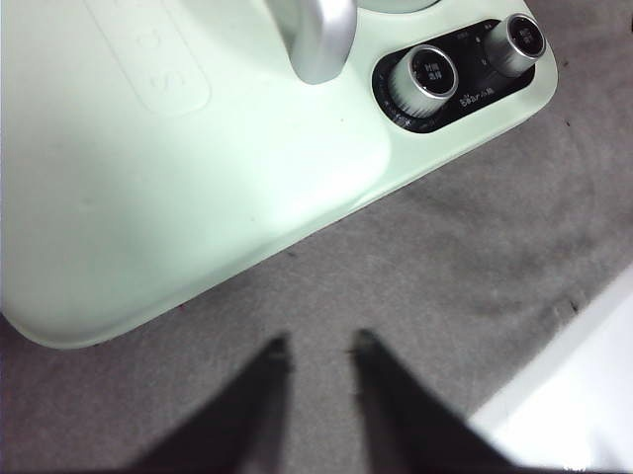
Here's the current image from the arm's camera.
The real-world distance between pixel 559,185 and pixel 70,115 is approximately 34.4cm.
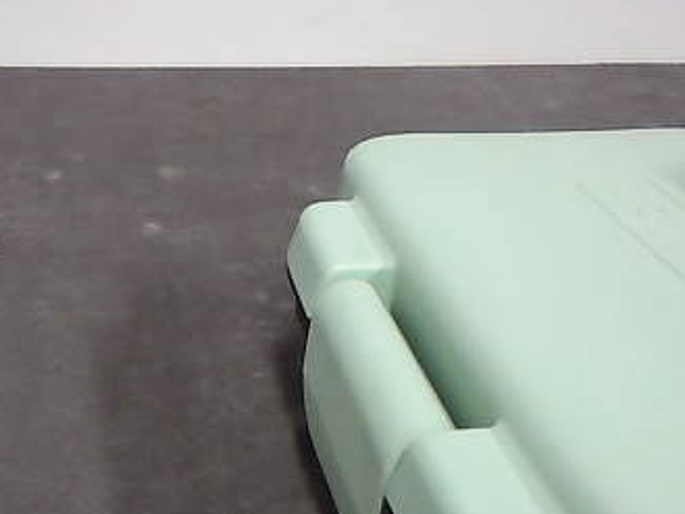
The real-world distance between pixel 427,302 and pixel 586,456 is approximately 7.6cm.
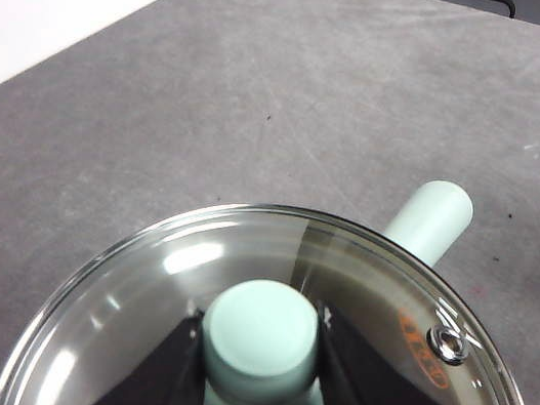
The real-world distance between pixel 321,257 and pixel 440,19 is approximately 56.8cm.
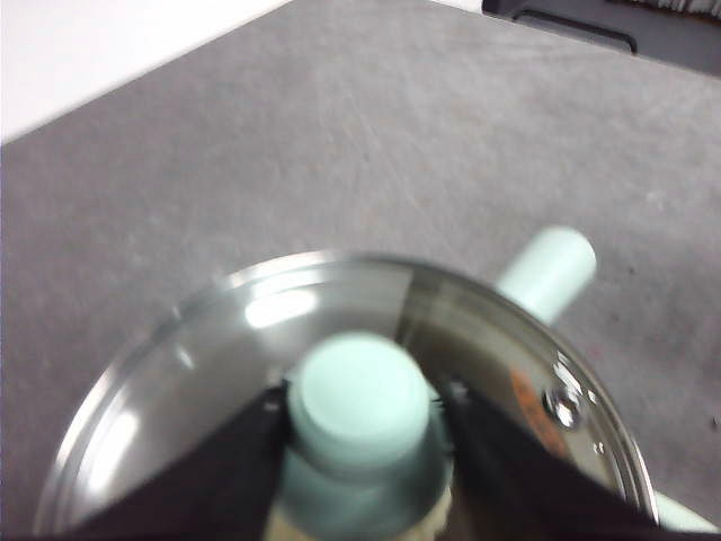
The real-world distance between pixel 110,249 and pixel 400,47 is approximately 41.6cm.
